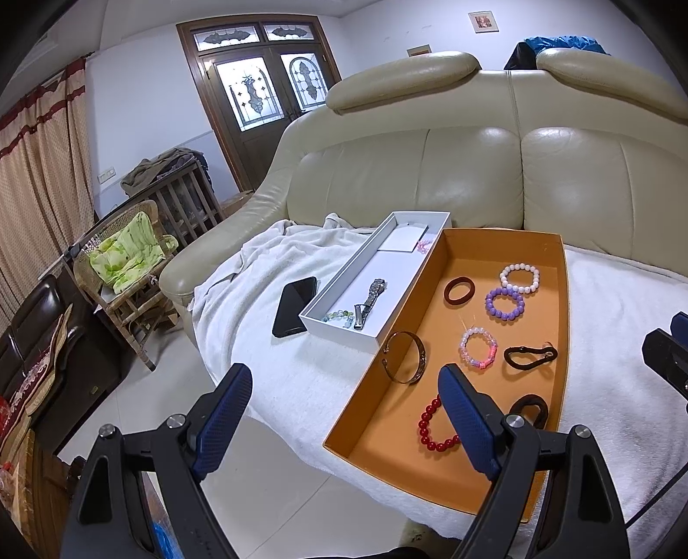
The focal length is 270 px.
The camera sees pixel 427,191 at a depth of 553 millimeters.
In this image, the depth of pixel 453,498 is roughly 169 millimeters.
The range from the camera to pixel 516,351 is 253 millimeters.
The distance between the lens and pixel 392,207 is 610 millimeters.
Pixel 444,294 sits 365 millimeters from the camera.
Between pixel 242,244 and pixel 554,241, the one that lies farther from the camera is pixel 242,244.
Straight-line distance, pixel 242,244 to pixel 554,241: 805 millimeters.
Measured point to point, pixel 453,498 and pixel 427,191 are 561 millimeters apart.
